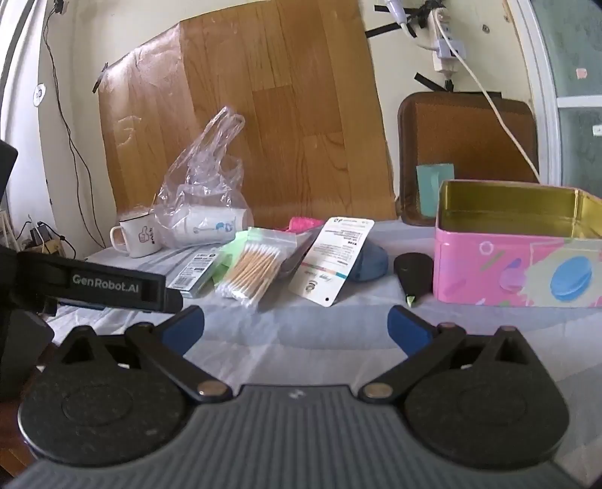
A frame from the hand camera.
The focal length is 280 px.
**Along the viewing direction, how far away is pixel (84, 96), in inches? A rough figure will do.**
24 inches

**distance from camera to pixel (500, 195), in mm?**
398 millimetres

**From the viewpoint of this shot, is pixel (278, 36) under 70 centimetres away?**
Yes

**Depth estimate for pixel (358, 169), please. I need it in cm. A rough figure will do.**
56 centimetres

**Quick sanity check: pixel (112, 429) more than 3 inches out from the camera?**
No

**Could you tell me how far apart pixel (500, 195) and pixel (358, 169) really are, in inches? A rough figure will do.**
12 inches

